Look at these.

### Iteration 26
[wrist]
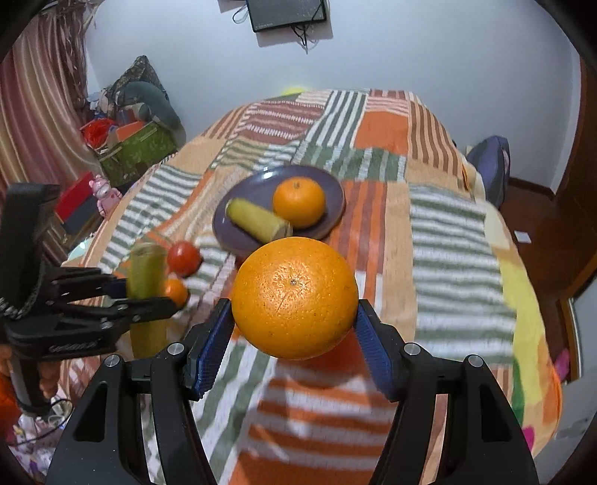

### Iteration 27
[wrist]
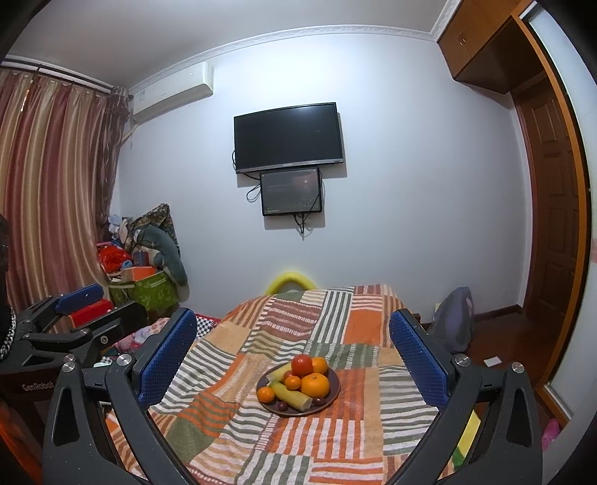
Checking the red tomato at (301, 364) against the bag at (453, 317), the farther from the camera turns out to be the bag.
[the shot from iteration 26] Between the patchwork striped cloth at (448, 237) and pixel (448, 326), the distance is 12.9 cm.
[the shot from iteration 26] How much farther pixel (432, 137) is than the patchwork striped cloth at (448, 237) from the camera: 18.3 cm.
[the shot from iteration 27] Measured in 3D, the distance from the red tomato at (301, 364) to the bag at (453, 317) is 131.0 cm.
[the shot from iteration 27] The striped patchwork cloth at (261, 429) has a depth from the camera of 34.0 cm.
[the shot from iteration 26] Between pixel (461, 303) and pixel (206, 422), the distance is 25.4 cm.
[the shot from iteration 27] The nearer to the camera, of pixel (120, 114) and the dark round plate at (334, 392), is the dark round plate at (334, 392).
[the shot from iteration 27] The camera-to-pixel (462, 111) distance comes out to 119.5 cm.
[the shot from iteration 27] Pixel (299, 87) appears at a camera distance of 139.5 cm.
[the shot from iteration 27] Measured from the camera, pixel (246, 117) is 142.0 cm away.
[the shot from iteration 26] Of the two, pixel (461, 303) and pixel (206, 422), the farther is pixel (461, 303).
